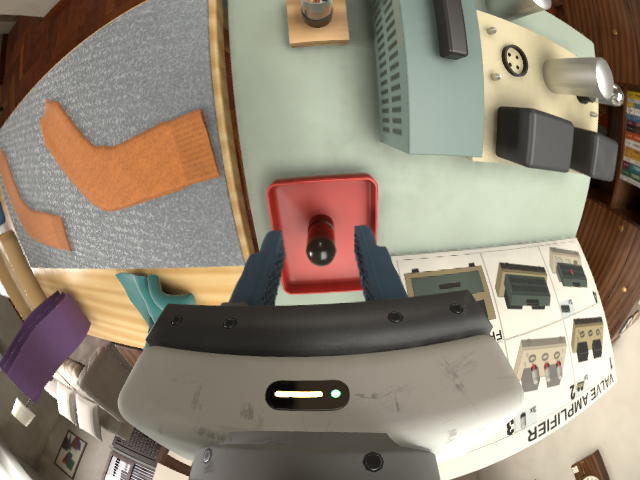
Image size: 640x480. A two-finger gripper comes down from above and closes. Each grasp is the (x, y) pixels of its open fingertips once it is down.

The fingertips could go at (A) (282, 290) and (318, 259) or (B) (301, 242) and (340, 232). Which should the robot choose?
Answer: B

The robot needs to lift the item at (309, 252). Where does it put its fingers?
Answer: [[296, 240], [345, 240]]

